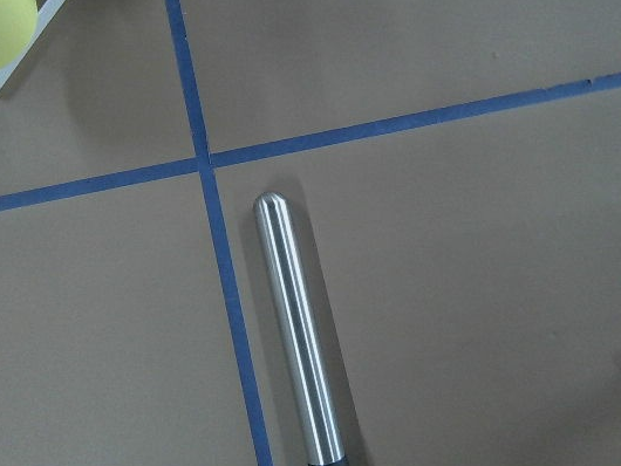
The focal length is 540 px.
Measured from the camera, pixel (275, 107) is 36 centimetres away.
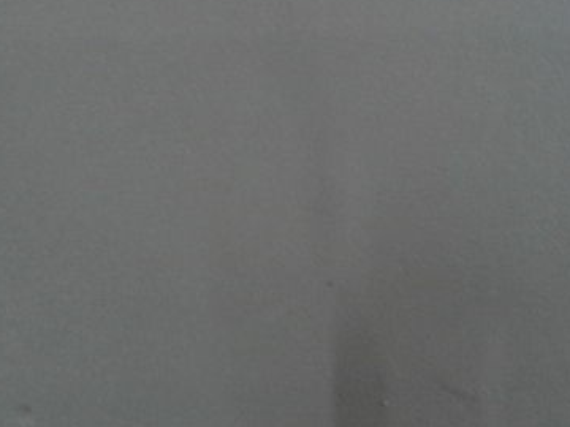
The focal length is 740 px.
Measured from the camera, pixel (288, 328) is 16 centimetres away.
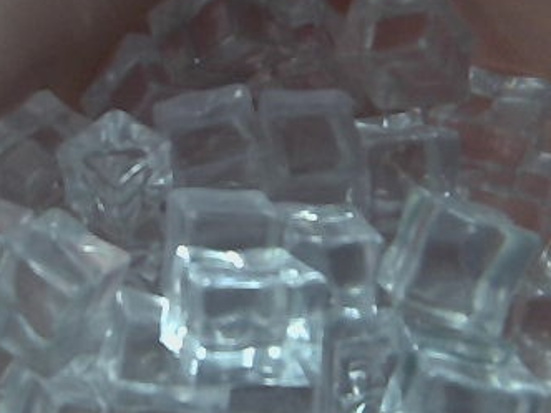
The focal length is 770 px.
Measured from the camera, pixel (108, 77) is 17 centimetres away.
